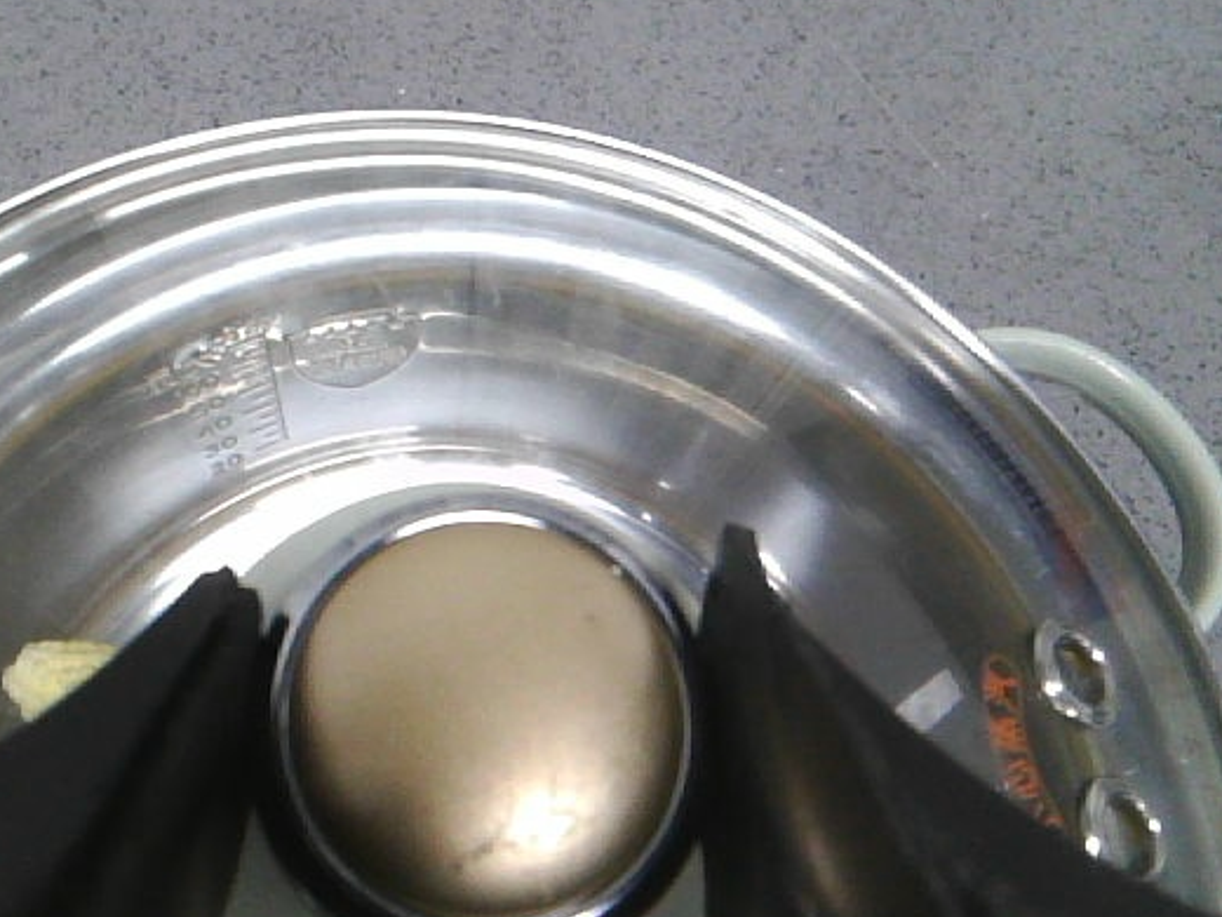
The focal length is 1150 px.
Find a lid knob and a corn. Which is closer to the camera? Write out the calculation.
Lid knob: pixel (482, 753), depth: about 10.5 cm
Corn: pixel (50, 673), depth: about 21.8 cm
Comparison: 10.5 < 21.8
Answer: lid knob
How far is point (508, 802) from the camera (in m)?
0.103
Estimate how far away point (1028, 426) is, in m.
0.207
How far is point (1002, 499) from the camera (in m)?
0.205
